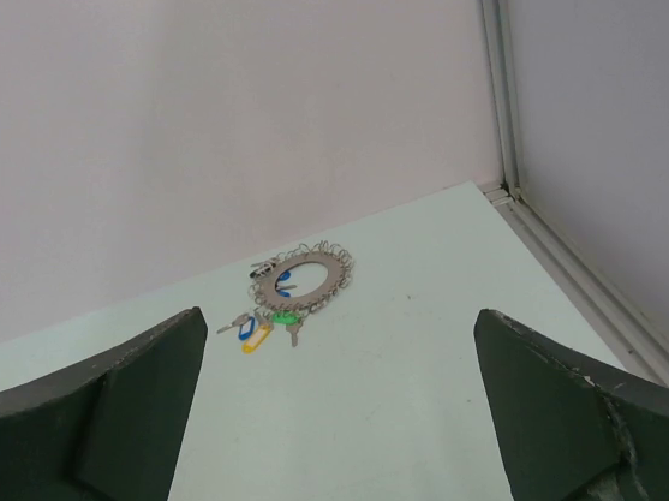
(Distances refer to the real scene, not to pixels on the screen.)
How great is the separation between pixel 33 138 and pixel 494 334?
76.3 cm

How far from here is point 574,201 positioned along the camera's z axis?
2.014ft

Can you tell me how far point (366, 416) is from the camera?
1.652 feet

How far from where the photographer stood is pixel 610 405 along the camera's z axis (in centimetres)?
7.4

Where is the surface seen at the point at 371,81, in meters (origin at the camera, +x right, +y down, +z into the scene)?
(0.055, -0.247, 0.694)

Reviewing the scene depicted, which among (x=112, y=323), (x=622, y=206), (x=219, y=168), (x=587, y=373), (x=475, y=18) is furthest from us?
(x=112, y=323)

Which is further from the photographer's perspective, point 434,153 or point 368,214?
point 368,214

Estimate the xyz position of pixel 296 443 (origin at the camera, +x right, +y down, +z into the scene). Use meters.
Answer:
(-0.042, 0.210, 0.503)

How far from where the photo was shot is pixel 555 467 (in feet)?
0.303

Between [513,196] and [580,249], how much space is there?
0.595 ft

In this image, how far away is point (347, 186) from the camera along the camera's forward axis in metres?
0.788

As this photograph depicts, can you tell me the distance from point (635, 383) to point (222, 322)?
67.3 cm

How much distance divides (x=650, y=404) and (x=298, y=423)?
1.611 feet

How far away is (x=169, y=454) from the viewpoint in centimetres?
12.0

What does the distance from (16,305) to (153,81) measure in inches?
19.95

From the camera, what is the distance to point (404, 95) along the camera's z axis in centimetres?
71.2

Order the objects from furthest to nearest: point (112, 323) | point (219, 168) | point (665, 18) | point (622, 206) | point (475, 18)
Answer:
1. point (112, 323)
2. point (219, 168)
3. point (475, 18)
4. point (622, 206)
5. point (665, 18)

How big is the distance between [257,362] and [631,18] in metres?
0.546

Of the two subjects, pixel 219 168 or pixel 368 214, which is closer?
pixel 219 168

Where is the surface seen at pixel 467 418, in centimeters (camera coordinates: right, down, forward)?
(13.5, 17.0, 46.4)

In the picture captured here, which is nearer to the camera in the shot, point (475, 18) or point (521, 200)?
point (475, 18)

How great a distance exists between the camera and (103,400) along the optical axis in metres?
0.087

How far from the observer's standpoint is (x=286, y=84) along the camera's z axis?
2.246 feet
